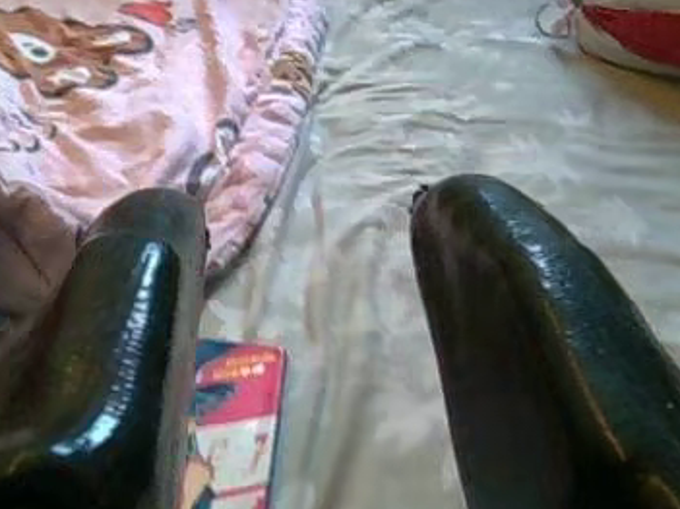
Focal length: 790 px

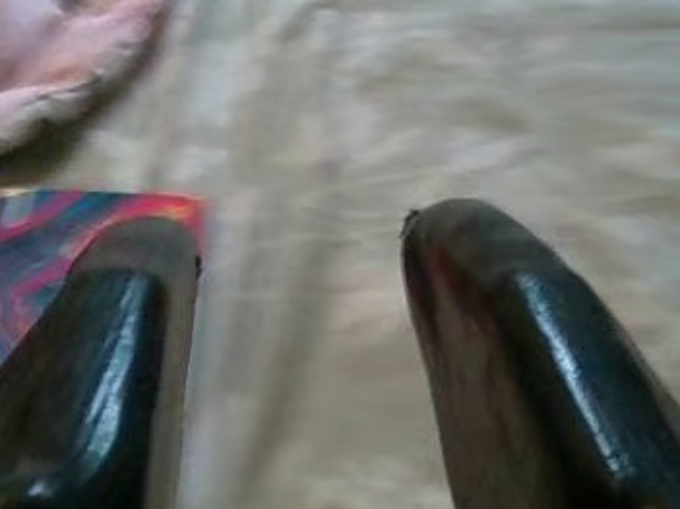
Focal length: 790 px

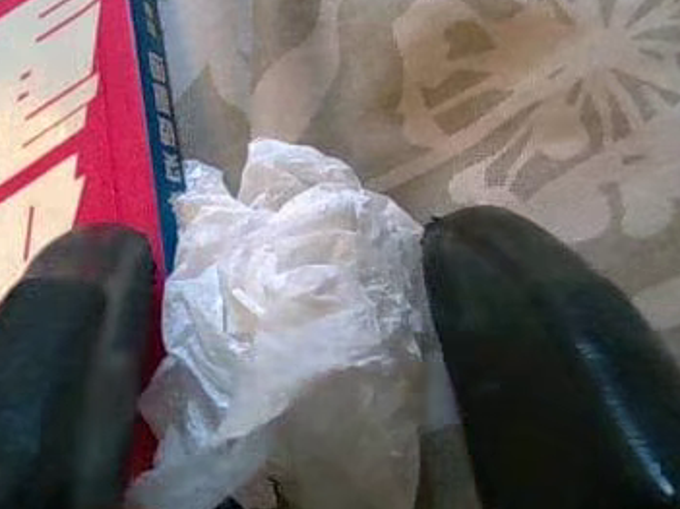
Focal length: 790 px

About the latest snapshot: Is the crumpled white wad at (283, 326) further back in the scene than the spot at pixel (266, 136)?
No.
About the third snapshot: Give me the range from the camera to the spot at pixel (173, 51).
Its depth is about 12.6 cm.
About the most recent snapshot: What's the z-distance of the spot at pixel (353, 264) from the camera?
Maybe 10.4 cm.
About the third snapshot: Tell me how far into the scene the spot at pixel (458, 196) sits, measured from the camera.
Somewhere near 11.4 cm.
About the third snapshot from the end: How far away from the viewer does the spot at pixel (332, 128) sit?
It's roughly 74.7 cm from the lens.
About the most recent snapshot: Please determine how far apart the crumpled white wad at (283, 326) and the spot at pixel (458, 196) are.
Somewhere around 3.5 cm.
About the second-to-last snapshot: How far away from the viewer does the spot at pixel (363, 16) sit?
Estimated at 43.5 cm.
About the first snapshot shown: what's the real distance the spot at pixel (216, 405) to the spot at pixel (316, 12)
Straight line: 63.5 cm.
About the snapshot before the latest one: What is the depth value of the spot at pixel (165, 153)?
Its depth is about 35.0 cm.
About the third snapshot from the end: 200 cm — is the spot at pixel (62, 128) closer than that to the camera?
Yes.
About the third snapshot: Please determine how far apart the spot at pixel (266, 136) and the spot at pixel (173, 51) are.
Approximately 2.3 cm.
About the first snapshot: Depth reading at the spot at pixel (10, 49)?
Depth: 75.5 cm.
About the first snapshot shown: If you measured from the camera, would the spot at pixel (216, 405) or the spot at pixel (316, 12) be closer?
That would be the spot at pixel (216, 405).
